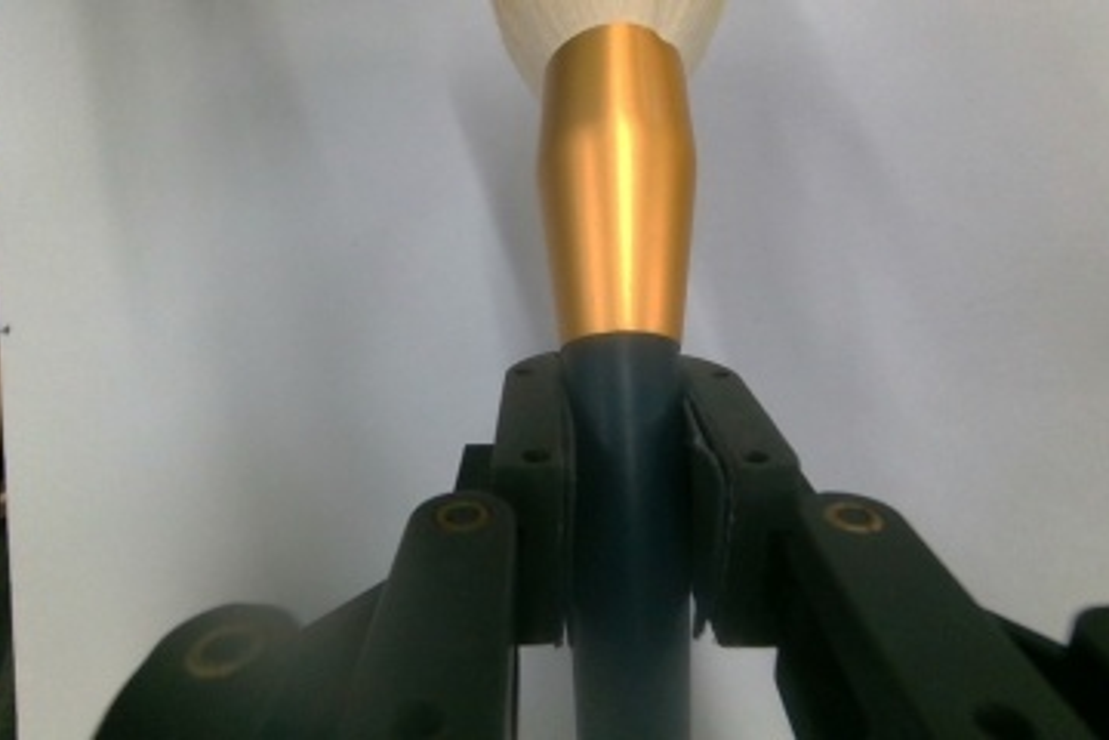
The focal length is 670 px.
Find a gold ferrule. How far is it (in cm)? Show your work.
Location: (614, 134)
Edges: (540, 183), (691, 183)
Size in pixels = 691 - 540 = 151 px
Physical size ≈ 1.9 cm
Depth = focal length · physical size / size in pixels = 670 · 1.9 / 151 = 8.4 cm
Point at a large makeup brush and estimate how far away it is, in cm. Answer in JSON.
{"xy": [605, 53], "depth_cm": 8.5}
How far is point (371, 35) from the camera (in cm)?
17.7
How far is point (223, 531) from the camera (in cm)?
15.0
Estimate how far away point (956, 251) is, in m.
0.15
